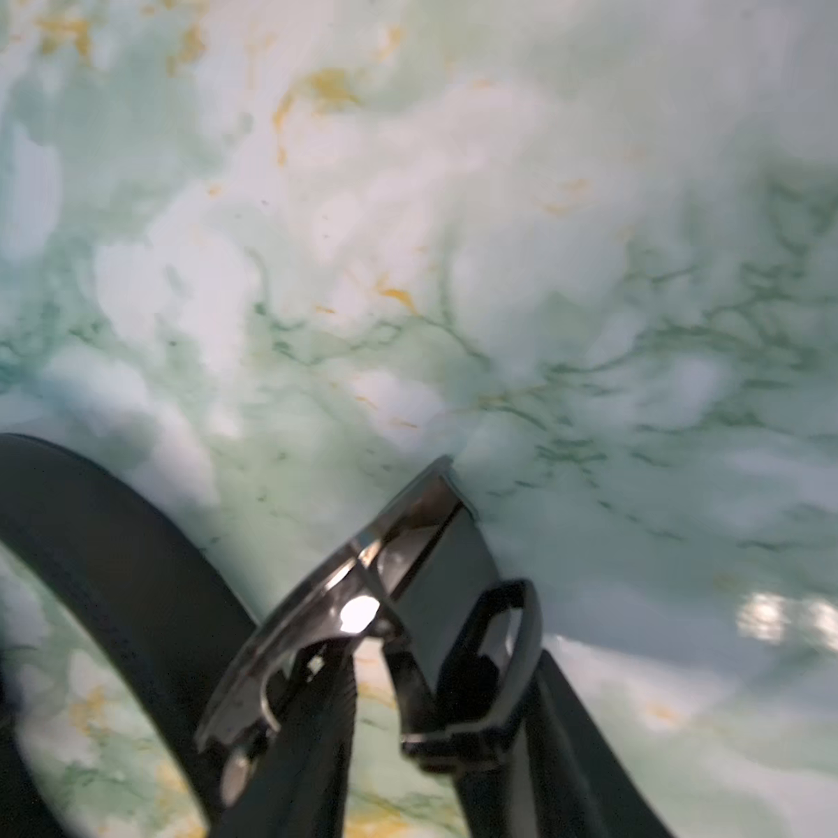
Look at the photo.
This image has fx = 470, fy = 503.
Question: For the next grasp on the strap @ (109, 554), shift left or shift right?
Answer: Left.

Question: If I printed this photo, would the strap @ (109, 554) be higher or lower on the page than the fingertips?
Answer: Higher.

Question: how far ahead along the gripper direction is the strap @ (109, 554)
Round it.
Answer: Approx. 3cm.

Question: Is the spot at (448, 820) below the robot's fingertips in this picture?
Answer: Yes.

